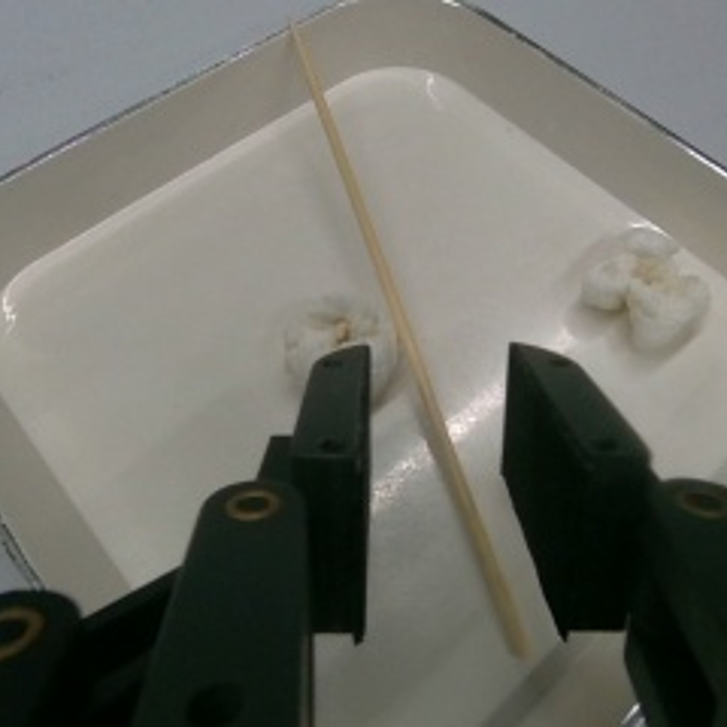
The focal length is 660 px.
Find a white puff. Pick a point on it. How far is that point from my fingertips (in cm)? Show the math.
Where the fingertips would meet: at (429, 407), depth ≈ 11.4 cm
White puff: at (334, 325), depth ≈ 12.7 cm
Ahead = object depth - fingertip depth = 12.7 - 11.4 = 1.3 cm
Right of the fingertips ≈ -1.7 cm
Down from the fingertips ≈ -1.5 cm
Distance = √(ahead² + right² + down²) = √(1.3² + (-1.7)² + (-1.5)²) = 2.6 cm
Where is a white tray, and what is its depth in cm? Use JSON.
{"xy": [101, 286], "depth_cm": 14.5}
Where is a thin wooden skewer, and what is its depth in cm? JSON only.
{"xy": [516, 637], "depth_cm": 11.1}
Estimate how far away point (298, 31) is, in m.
0.162
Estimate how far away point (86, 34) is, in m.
0.188
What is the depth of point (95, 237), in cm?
15.1
